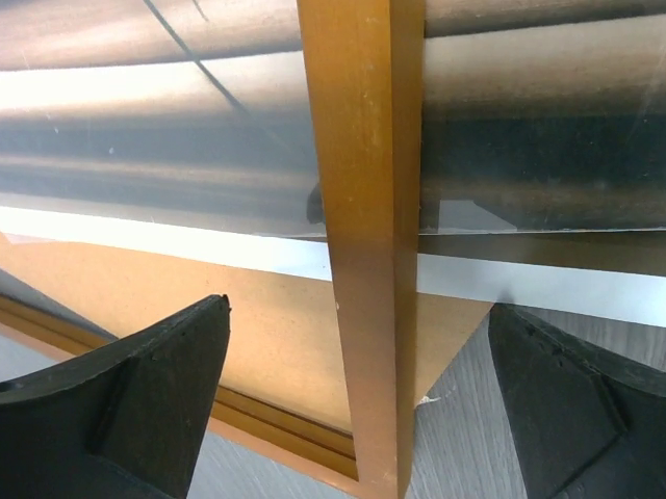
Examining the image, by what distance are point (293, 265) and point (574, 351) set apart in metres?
0.109

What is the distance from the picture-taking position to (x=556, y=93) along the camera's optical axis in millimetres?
100

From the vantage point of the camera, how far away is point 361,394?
177mm

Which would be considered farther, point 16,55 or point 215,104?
point 16,55

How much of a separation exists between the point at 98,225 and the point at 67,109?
0.060m

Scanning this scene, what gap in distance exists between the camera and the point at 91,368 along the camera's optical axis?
88 millimetres

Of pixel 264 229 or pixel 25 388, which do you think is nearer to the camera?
pixel 25 388

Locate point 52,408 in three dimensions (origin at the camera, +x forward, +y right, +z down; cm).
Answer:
(6.8, -4.0, 2.3)

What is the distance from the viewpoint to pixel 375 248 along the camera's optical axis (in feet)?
0.418

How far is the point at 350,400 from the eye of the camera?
0.604ft

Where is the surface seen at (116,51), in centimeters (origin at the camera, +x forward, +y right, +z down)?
(15.3, -7.1, -6.5)

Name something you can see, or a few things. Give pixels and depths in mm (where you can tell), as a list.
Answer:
- frame bar (363, 208): 121 mm
- clear glossy sheet (604, 136)

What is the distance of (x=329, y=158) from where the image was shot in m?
0.117

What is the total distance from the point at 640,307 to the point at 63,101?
21.1 cm

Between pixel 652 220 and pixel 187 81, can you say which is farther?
pixel 187 81

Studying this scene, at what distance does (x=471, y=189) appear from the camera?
0.123 metres

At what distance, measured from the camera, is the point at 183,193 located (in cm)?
18.1

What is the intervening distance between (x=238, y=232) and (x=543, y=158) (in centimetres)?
11.5
